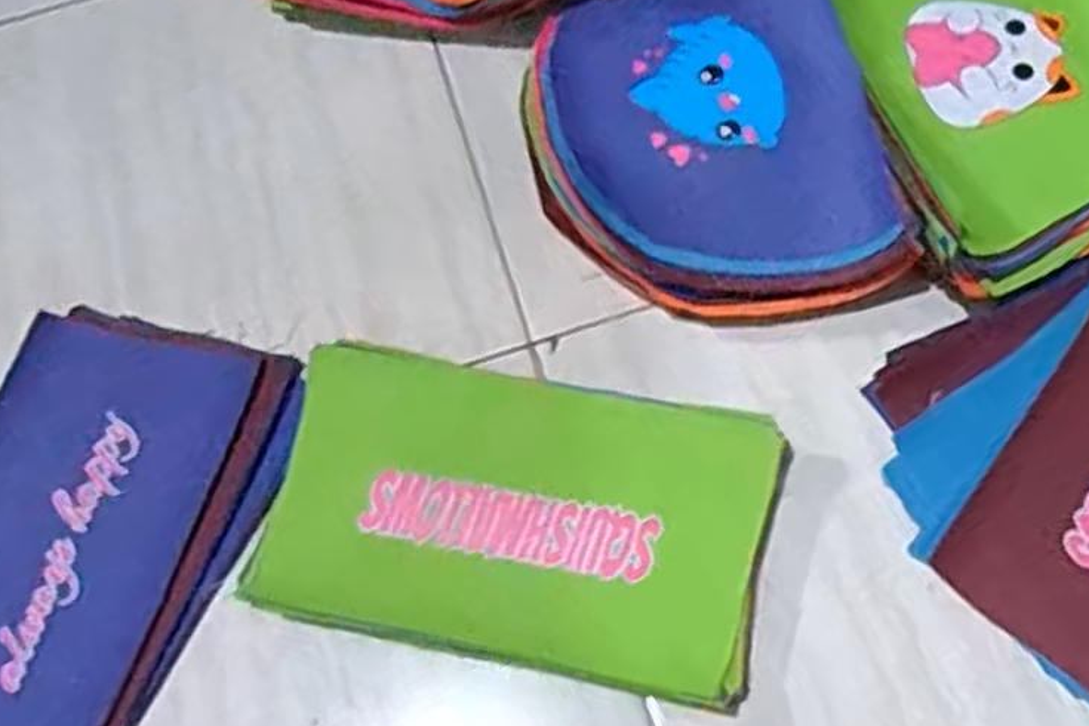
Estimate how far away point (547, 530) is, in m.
0.629
